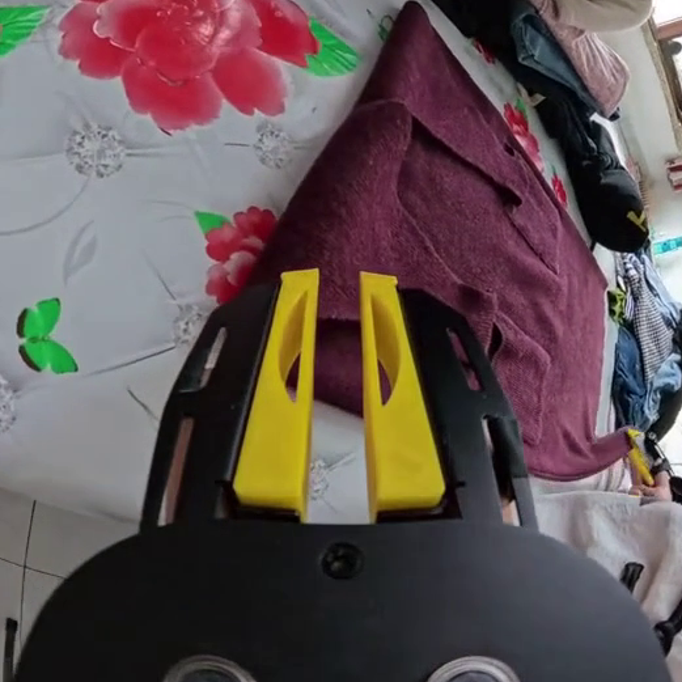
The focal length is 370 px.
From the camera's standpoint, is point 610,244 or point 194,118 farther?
point 610,244

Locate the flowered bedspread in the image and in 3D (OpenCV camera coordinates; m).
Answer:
(45,160), at (-0.267, -0.147, 0.241)

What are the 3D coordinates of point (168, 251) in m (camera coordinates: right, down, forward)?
(-0.163, -0.079, 0.319)

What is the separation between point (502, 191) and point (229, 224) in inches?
23.54

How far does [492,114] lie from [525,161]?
0.18 metres

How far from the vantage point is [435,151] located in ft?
1.82

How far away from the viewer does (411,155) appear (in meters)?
0.52

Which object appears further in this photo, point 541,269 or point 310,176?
point 541,269

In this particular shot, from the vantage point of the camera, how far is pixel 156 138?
304 mm

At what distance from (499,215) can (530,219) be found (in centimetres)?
15.7

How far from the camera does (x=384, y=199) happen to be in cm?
43.7

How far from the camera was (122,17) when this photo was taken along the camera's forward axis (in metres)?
0.26

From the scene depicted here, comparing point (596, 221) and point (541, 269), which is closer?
point (541, 269)

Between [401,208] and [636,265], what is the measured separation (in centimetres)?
197.1

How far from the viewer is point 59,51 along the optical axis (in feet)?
0.74

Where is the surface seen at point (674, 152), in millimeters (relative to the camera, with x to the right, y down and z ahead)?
(3540, -1801, 2557)

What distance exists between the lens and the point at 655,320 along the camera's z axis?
1.60 metres

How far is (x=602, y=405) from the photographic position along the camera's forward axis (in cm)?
128.9
